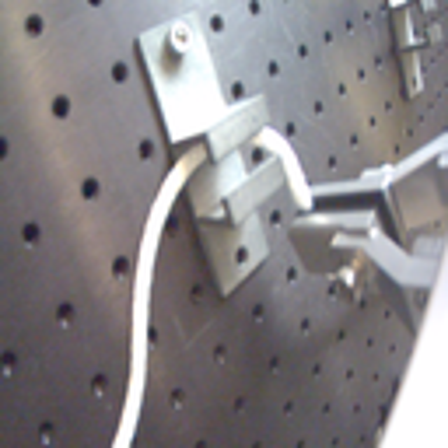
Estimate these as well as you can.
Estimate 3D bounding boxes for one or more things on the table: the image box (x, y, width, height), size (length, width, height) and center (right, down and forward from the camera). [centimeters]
1. silver metal bracket: [140, 14, 144, 284], [8.6, 3.0, 2.9], [0.0, -2.1, 13.9] cm

